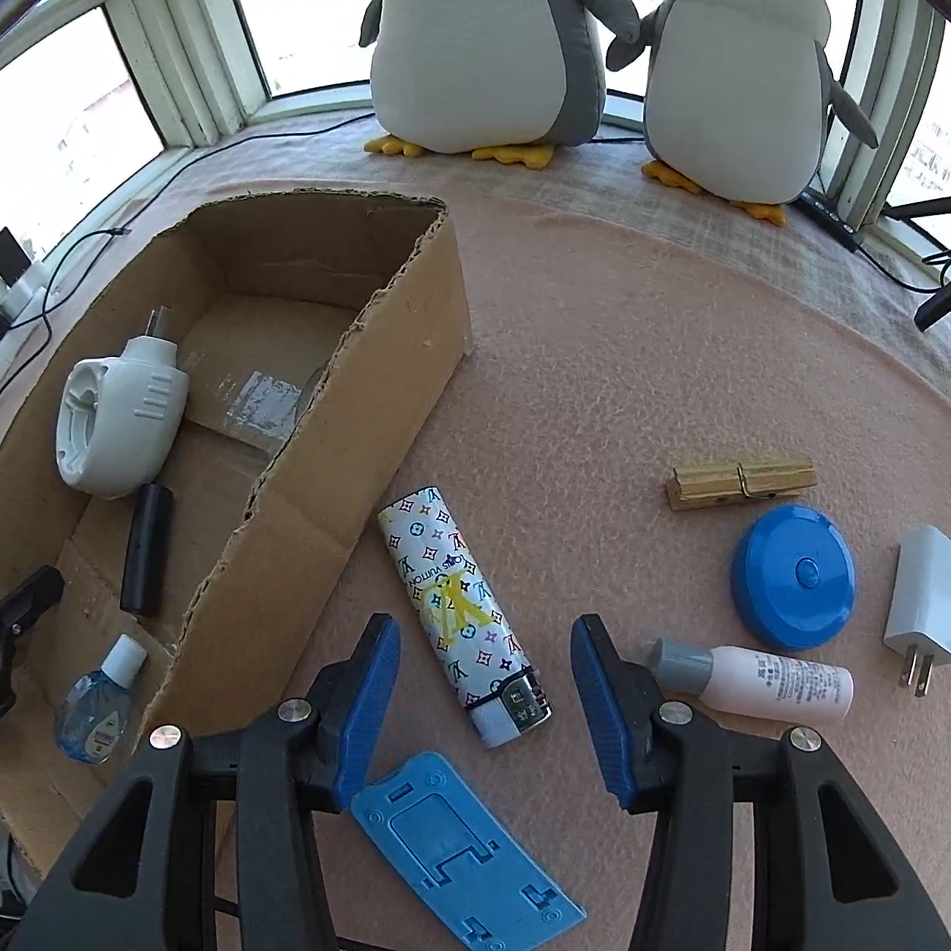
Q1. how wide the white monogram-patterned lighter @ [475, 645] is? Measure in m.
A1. About 0.022 m.

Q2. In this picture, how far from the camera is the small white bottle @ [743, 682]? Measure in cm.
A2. About 10.6 cm.

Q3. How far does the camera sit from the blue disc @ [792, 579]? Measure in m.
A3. About 0.119 m.

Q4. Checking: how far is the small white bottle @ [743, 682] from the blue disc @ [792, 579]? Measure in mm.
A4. About 39 mm.

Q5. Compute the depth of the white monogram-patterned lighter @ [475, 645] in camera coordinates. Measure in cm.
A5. About 12.4 cm.

